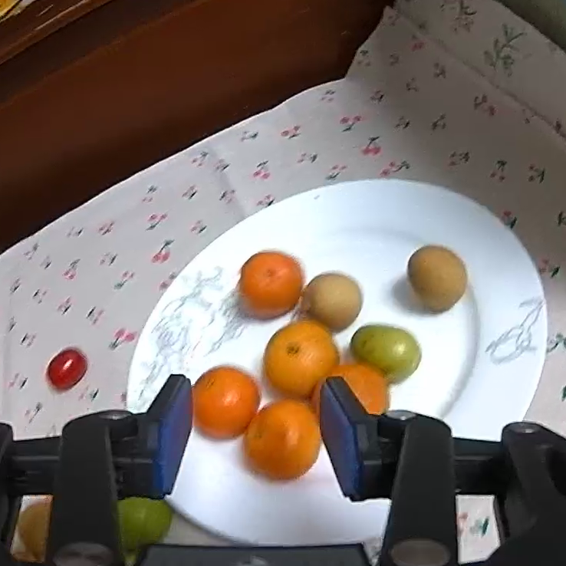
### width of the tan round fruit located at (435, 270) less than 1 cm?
No

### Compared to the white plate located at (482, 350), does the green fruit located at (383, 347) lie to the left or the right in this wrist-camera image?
left

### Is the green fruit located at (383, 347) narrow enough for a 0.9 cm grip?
No

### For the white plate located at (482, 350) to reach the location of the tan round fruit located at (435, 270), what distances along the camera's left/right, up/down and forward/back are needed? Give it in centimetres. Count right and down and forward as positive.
-2, -3, 2

